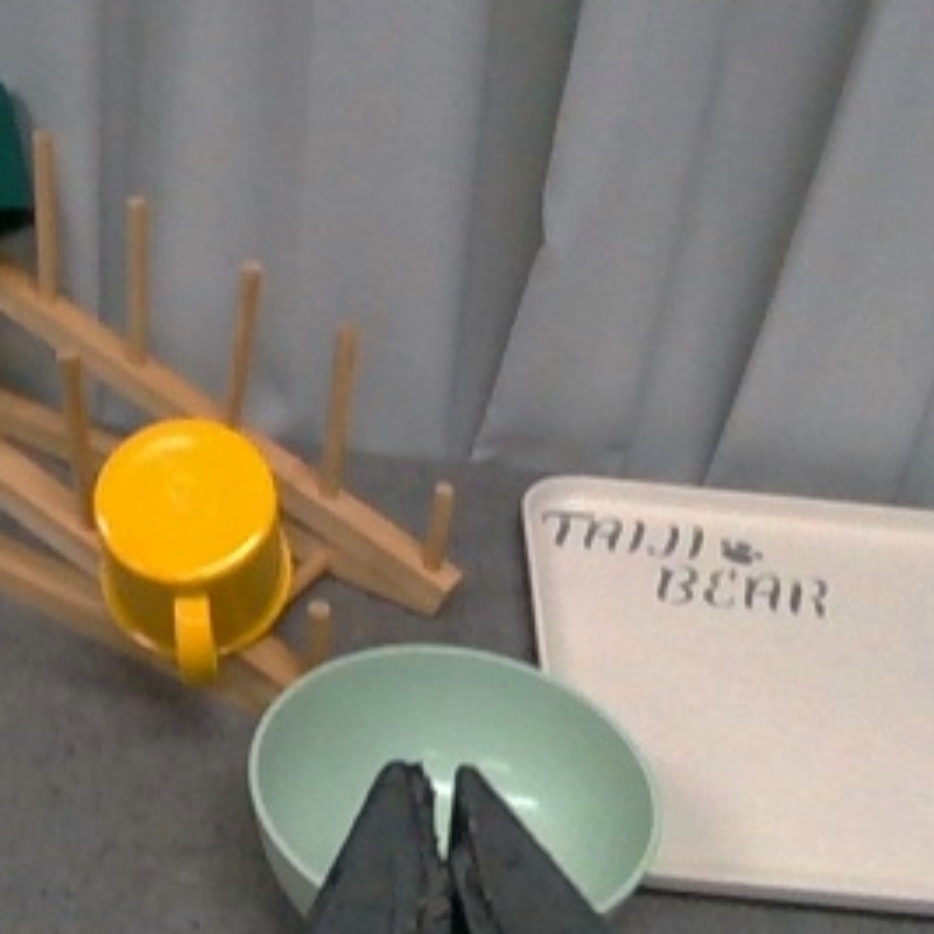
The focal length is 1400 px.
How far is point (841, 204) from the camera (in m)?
0.649
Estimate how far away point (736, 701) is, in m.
0.600
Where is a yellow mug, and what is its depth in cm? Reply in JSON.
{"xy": [194, 575], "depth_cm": 49.7}
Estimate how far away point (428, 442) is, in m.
0.753
